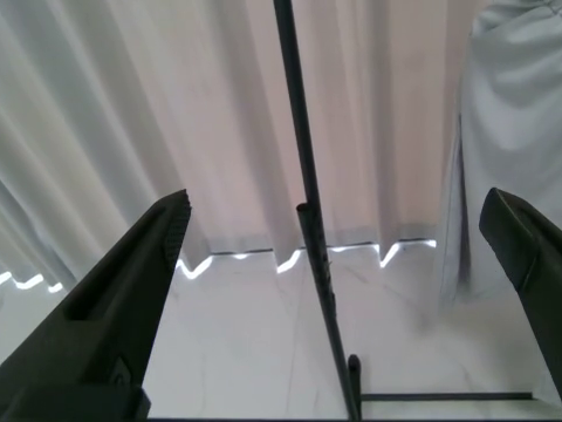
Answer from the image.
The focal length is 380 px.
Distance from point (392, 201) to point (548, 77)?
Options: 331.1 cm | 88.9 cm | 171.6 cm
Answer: 88.9 cm
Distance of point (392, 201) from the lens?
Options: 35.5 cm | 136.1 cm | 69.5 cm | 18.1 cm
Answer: 136.1 cm
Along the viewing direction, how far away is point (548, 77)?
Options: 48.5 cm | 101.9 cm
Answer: 48.5 cm
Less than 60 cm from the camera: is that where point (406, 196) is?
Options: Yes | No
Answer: No
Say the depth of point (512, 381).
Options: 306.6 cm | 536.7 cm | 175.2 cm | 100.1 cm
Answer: 100.1 cm
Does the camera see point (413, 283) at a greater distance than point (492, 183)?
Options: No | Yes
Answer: Yes
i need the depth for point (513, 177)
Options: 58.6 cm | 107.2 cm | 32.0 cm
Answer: 58.6 cm
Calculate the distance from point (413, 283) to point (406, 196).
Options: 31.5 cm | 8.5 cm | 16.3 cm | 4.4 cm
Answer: 31.5 cm
